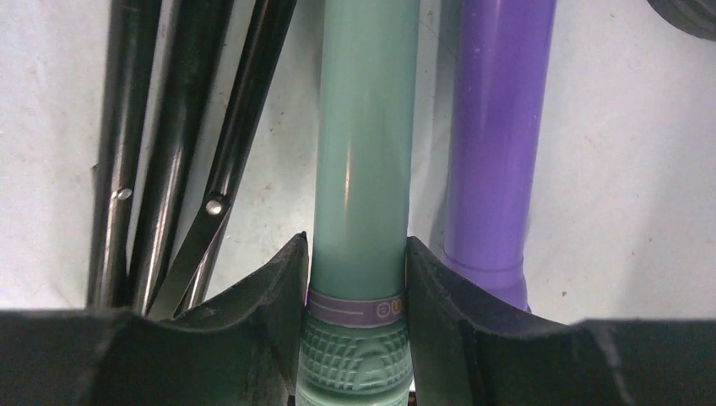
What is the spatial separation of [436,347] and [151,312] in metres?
0.152

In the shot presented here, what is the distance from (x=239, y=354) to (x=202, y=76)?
108 millimetres

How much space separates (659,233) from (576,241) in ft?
0.130

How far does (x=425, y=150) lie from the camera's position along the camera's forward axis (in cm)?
17.4

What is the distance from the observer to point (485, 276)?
0.506 ft

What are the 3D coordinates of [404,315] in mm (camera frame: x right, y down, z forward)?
(15, 39, 126)

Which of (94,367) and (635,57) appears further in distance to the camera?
(635,57)

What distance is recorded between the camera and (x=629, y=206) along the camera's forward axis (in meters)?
0.177

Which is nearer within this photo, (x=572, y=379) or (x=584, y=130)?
(x=572, y=379)

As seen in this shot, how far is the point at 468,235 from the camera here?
0.152m

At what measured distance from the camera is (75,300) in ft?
0.767

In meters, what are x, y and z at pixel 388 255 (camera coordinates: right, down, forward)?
(0.009, 0.017, 0.123)

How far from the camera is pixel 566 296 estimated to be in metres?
0.202

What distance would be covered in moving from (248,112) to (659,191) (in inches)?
7.53

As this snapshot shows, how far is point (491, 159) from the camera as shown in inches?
5.45

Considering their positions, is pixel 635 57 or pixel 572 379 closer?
pixel 572 379

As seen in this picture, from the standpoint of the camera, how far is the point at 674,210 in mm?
176
